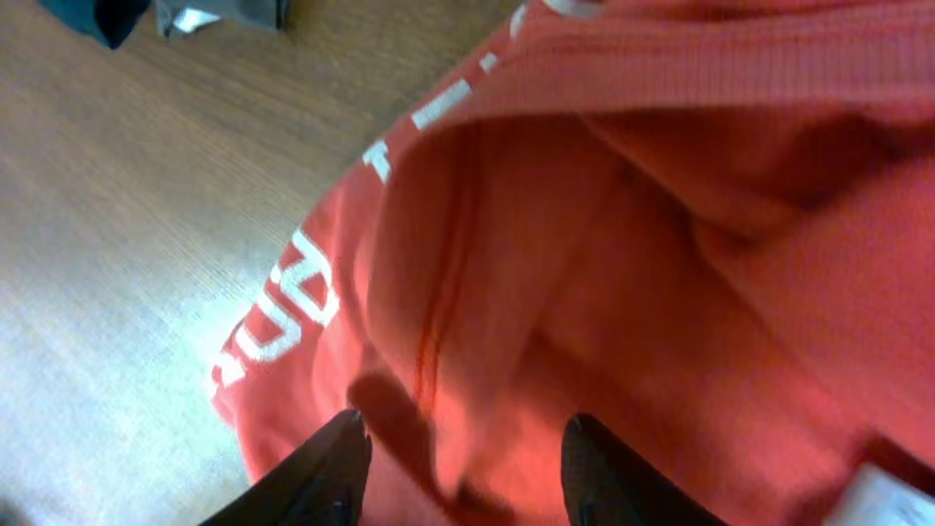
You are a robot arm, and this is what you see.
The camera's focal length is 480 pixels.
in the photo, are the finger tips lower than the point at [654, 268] Yes.
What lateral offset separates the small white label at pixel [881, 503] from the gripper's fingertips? Right: 7.6cm.
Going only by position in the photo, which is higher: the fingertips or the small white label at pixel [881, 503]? The fingertips.
